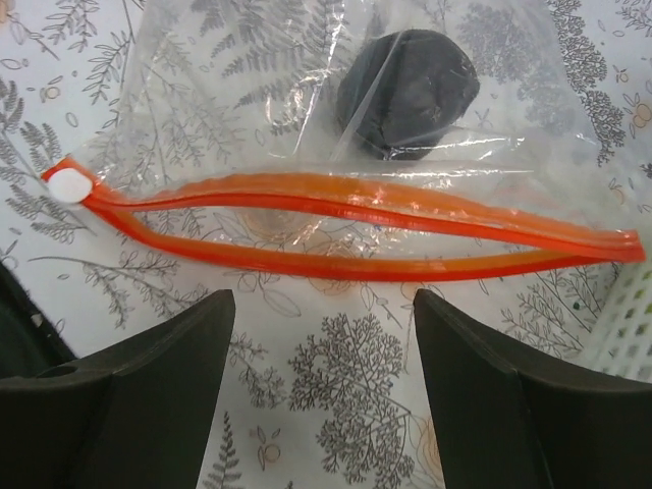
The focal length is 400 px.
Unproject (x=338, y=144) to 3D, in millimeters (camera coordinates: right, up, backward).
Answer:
(6, 54, -208)

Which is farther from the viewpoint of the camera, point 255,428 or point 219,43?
point 219,43

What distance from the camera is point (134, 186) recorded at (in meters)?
0.190

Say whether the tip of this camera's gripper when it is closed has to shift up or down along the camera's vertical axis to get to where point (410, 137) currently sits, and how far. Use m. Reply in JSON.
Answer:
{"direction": "up", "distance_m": 0.075}

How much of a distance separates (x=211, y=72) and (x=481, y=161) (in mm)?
151

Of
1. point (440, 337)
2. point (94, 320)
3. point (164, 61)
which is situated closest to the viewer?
point (440, 337)

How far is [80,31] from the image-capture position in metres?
0.198

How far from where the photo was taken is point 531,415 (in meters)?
0.065

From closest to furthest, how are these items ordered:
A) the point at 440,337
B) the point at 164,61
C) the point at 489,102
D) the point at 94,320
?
the point at 440,337, the point at 94,320, the point at 164,61, the point at 489,102

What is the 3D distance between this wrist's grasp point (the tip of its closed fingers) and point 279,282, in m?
0.049

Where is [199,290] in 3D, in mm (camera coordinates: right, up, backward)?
(-59, -20, -187)

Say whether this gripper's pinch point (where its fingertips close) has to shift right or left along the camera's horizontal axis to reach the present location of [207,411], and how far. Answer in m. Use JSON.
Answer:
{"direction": "left", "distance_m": 0.034}

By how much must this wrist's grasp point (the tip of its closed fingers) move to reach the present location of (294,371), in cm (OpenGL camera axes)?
(-1.3, -3.8, -3.8)

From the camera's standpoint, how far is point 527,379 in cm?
6.9

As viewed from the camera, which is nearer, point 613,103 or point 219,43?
point 219,43

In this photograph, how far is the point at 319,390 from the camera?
7.39 inches

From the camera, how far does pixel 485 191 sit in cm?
21.6

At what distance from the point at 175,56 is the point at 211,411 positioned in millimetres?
173

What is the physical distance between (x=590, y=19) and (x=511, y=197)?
13.1cm

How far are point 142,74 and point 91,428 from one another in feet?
0.616

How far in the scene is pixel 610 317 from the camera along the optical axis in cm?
20.7

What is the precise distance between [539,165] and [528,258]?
5.8cm

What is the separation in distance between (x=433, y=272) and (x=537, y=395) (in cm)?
14.3

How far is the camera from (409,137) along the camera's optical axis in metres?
0.199

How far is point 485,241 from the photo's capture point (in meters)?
0.211

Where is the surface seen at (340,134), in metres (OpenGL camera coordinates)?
(0.008, 0.060, -0.209)
